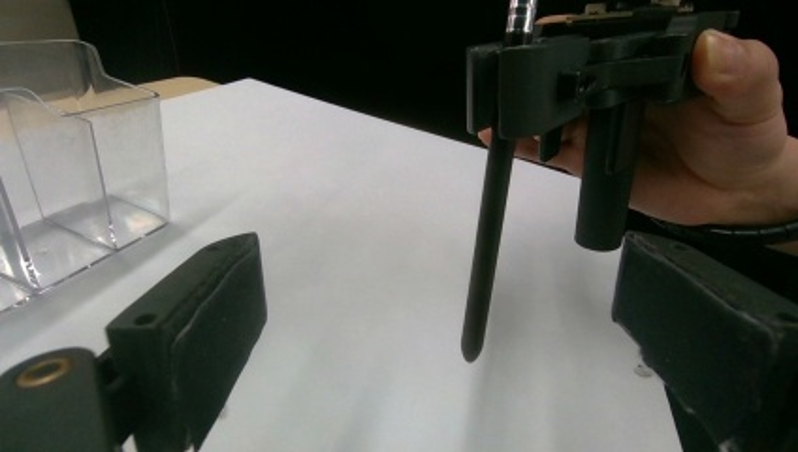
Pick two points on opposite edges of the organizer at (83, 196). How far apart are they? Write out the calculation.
Physical span ~ 12.7 cm
Edge pixels: (84, 44), (84, 270)
Apparent span = 270 - 44 = 226 px
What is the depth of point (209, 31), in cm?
101.9
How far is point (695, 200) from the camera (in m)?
0.215
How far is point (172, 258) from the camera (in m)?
0.241
